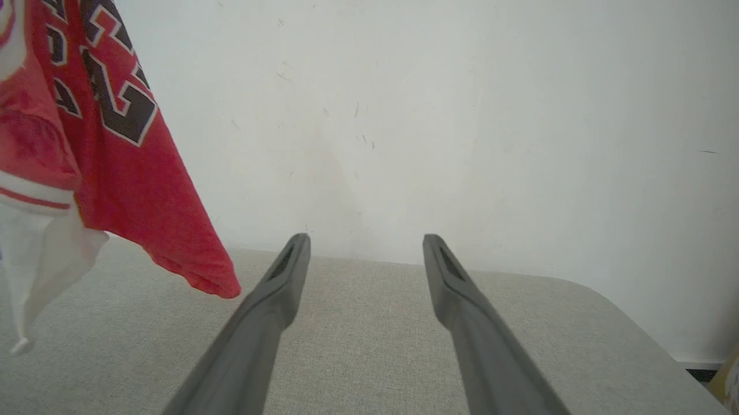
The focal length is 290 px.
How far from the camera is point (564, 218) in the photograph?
1.885 feet

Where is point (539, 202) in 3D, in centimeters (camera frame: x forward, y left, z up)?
(57.0, -34.3, 5.4)

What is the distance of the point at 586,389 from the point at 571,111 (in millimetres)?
466

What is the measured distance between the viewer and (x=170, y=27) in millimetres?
546

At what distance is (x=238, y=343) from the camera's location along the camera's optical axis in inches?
2.59

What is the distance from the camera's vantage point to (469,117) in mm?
534

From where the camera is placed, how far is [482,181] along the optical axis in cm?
57.3

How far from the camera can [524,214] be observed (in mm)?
583

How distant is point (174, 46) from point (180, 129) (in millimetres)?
164

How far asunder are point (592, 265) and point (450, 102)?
463mm

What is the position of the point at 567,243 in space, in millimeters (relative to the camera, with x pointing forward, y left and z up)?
(591, -417, -31)

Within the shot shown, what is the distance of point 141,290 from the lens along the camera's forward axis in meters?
0.38

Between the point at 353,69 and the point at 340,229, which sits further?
the point at 340,229

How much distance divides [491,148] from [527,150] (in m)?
0.07

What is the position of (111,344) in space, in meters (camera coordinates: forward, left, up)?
(0.289, 0.275, -0.124)

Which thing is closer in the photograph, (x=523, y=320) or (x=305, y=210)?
(x=523, y=320)

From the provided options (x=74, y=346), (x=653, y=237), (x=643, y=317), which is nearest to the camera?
(x=74, y=346)

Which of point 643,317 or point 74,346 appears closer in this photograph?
point 74,346

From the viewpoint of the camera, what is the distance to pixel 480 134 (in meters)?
0.54

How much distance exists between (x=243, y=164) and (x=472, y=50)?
1.691 ft

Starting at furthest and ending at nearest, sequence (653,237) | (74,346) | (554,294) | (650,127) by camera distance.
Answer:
1. (653,237)
2. (650,127)
3. (554,294)
4. (74,346)

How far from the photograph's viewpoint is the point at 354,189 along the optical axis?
0.62 meters

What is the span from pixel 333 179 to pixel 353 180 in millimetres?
44
